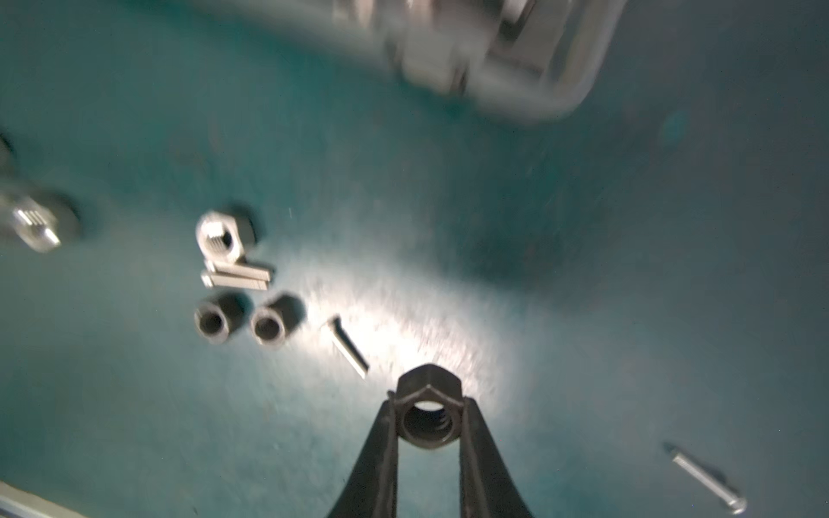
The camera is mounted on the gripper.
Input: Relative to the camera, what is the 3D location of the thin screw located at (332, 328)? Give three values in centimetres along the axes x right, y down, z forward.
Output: (-5.4, 4.3, 16.8)
